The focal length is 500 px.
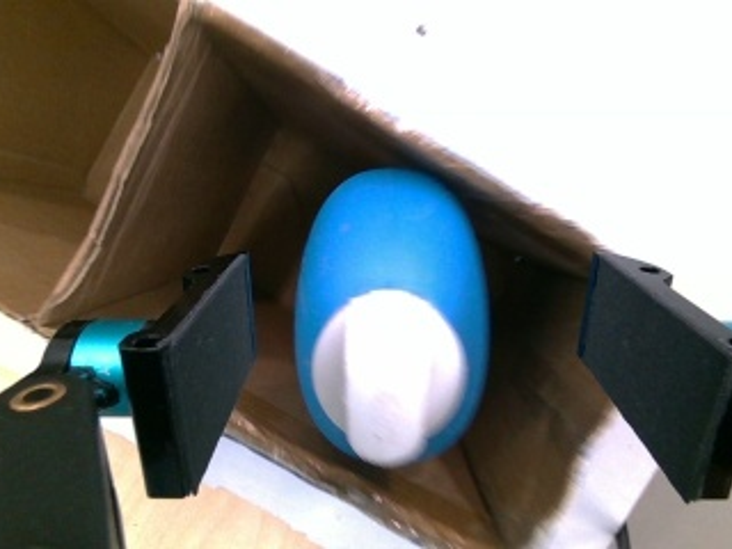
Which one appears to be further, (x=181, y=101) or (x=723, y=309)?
(x=723, y=309)

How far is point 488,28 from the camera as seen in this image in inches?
11.17

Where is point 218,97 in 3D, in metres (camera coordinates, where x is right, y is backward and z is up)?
(-0.051, -0.173, 0.061)

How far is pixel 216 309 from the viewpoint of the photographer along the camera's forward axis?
8.6 cm

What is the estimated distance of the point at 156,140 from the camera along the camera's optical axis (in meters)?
0.141

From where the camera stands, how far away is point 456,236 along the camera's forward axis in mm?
135

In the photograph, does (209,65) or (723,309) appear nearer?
(209,65)

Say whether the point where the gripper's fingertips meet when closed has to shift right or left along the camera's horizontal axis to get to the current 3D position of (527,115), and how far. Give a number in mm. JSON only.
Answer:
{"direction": "right", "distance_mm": 82}

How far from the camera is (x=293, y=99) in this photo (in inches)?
6.75

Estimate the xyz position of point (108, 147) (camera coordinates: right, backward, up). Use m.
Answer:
(-0.153, -0.296, 0.075)

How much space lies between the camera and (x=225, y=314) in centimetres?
9.0

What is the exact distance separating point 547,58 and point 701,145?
0.343 feet

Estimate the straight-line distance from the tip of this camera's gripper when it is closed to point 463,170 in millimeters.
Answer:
44

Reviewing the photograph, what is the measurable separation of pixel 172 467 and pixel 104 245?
0.283ft

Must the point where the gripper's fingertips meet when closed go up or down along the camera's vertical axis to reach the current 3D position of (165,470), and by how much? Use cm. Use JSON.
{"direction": "down", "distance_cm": 2.2}

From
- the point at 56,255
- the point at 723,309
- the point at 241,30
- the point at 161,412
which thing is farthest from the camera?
the point at 723,309

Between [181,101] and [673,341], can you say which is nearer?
[673,341]

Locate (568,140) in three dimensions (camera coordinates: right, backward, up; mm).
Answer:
(119, -288, 78)

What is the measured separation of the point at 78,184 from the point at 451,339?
0.881ft

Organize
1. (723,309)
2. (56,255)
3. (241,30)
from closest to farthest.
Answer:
(241,30), (56,255), (723,309)

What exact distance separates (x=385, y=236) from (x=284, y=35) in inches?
8.27

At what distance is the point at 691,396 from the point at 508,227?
93mm

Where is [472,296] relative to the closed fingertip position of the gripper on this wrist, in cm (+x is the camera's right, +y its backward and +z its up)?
(1.6, -1.5, 0.2)

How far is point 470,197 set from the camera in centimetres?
14.9

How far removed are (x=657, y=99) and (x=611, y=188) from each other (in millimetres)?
57

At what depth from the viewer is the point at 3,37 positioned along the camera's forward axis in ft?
0.654

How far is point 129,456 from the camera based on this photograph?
0.311 m
